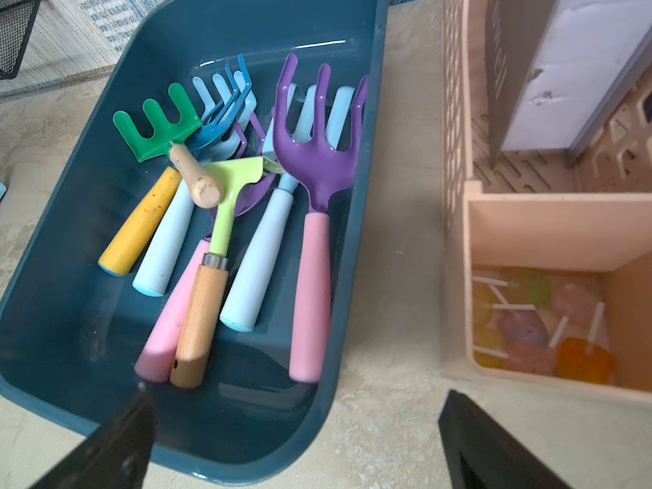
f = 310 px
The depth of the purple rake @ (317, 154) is 239mm.
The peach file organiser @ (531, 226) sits 146mm from the camera.
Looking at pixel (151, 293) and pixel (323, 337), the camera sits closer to pixel (323, 337).
